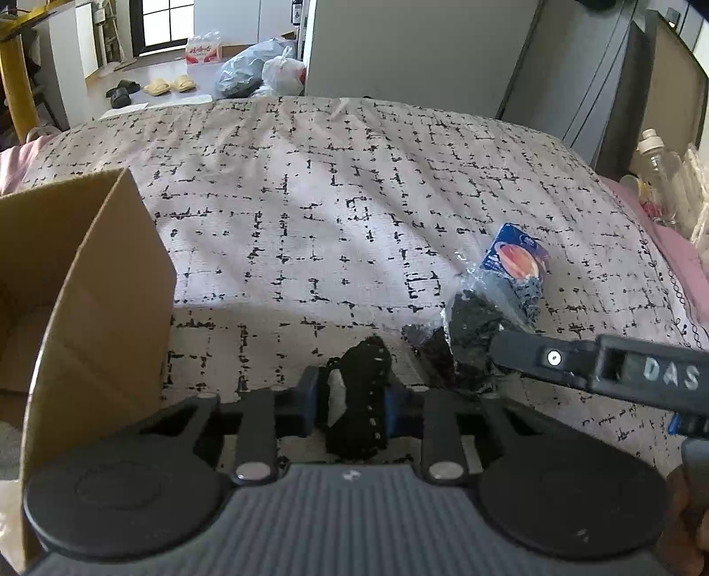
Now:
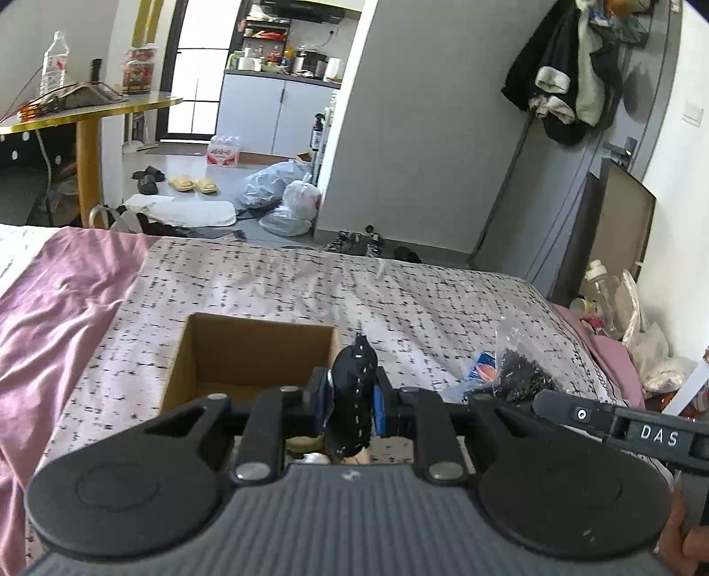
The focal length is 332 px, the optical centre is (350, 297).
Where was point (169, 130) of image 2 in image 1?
[147, 42]
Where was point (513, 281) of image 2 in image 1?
[546, 137]
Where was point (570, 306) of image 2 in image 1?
[621, 183]
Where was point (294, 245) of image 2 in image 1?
hidden
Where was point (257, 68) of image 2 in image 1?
out of view
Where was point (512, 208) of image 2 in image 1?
[535, 77]
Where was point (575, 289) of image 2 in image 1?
[624, 163]
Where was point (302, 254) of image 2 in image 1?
[221, 103]
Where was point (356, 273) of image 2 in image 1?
[298, 115]
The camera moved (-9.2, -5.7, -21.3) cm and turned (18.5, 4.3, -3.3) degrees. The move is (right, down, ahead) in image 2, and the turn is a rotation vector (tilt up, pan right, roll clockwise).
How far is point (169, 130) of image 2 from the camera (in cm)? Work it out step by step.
Match in image 1: (147, 42)
Lens distortion: too large to triangulate
Estimated depth ~ 248.5 cm
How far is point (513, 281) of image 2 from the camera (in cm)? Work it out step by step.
Match in image 1: (546, 137)
Lens distortion: too large to triangulate
Estimated depth ~ 74.3 cm
